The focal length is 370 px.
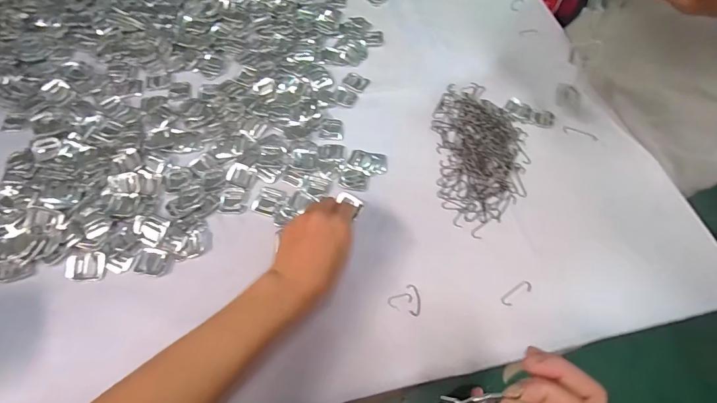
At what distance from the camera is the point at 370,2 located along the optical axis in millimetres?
654

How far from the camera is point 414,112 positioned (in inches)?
21.02

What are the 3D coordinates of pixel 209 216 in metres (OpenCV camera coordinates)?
(-0.176, 0.018, 0.440)

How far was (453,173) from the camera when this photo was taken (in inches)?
19.06

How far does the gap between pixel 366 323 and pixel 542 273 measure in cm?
20.7

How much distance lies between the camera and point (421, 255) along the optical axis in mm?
430

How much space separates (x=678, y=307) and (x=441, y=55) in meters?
0.444

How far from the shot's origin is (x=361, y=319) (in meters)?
0.391

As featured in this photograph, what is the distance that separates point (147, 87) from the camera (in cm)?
54.4

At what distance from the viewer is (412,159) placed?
49.6 cm

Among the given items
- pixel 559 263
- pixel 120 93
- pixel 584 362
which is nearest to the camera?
pixel 559 263

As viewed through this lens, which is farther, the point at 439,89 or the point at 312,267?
the point at 439,89

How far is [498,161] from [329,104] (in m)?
0.244

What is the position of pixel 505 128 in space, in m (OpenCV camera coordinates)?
(0.202, -0.101, 0.516)

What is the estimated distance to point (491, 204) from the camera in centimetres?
46.4

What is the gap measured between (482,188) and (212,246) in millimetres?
332

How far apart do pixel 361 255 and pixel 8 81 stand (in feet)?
1.816

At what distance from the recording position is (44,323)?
15.06 inches

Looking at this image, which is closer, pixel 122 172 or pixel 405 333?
pixel 405 333

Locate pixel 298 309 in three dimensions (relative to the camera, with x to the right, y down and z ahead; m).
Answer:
(-0.050, 0.089, 0.309)

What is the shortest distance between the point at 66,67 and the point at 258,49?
27.2 centimetres

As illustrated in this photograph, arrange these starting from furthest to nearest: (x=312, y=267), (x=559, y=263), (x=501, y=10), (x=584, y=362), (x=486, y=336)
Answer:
(x=584, y=362), (x=501, y=10), (x=559, y=263), (x=486, y=336), (x=312, y=267)

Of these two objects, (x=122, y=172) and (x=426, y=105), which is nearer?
(x=122, y=172)
